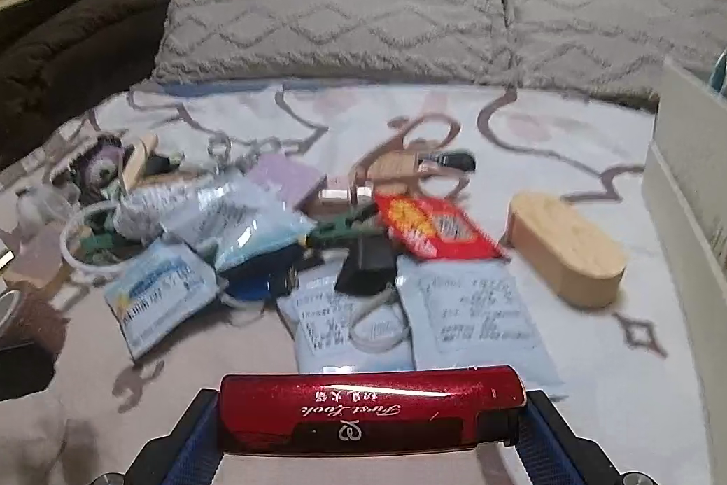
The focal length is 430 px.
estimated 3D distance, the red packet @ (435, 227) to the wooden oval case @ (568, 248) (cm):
7.9
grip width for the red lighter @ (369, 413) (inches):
0.8
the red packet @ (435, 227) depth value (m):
0.254
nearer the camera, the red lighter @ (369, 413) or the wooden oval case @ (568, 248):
red lighter
